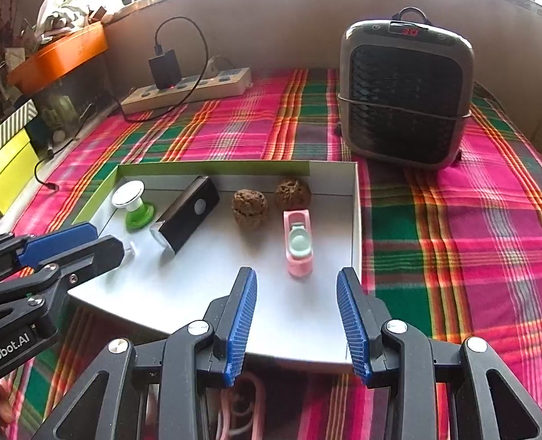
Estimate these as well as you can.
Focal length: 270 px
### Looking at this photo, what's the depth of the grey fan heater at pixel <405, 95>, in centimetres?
It's about 18.3 centimetres away.

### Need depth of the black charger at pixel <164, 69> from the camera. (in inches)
Around 16.0 inches.

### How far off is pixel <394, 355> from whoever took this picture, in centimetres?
I'd say 6.9 centimetres.

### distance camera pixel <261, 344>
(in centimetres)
Somewhere near 15.4 centimetres.

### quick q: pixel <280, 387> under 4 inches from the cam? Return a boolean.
false

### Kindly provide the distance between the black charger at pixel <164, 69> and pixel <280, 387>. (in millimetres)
Approximately 491 millimetres.

